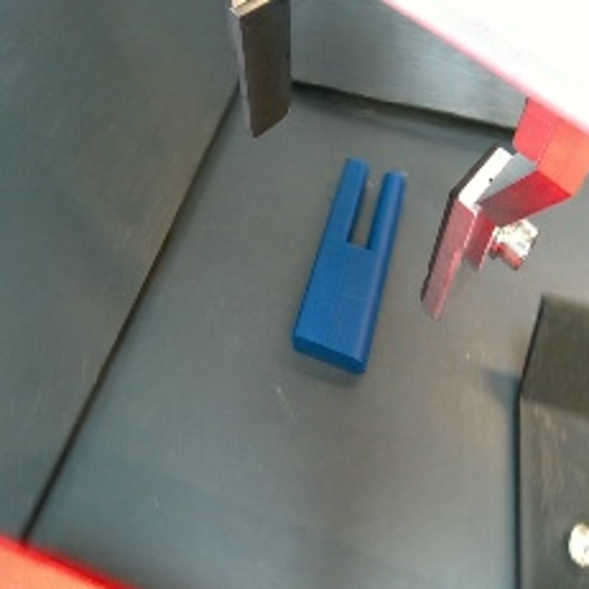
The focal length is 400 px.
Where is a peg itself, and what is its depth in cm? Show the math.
Position in the image: (345, 263)
Opposite edges: (317, 256), (385, 275)
Span in the image = √((385 - 317)² + (275 - 256)²) = 71 px
Real span ≈ 3.9 cm
Distance = focal length × real span / span in the image = 400 × 3.9 / 71 = 22.0 cm
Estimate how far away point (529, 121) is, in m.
0.093
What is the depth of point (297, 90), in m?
0.304
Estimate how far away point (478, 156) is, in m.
0.276
